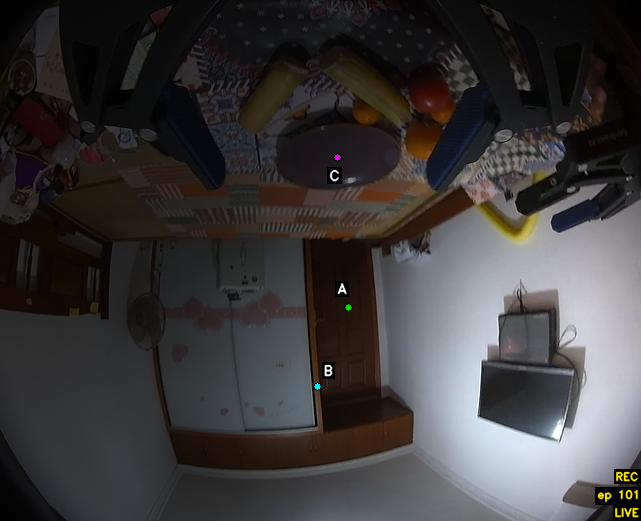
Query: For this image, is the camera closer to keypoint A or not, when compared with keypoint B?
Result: No
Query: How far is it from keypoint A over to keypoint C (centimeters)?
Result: 270 centimeters
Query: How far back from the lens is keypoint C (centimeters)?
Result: 38 centimeters
